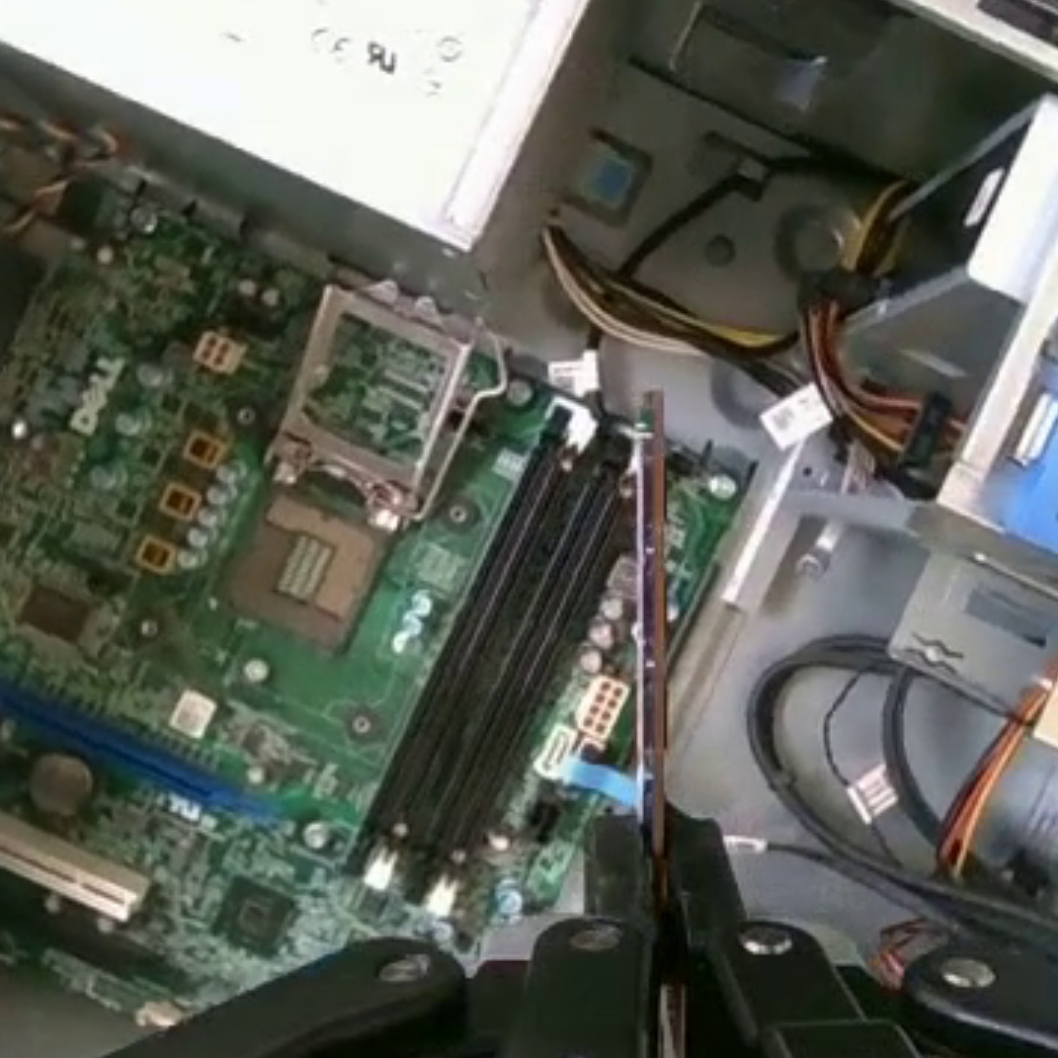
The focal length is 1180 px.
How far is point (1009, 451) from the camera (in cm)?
23.4
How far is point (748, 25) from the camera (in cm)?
23.5
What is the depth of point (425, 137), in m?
0.23
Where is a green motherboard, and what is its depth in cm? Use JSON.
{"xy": [238, 487], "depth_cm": 37.5}
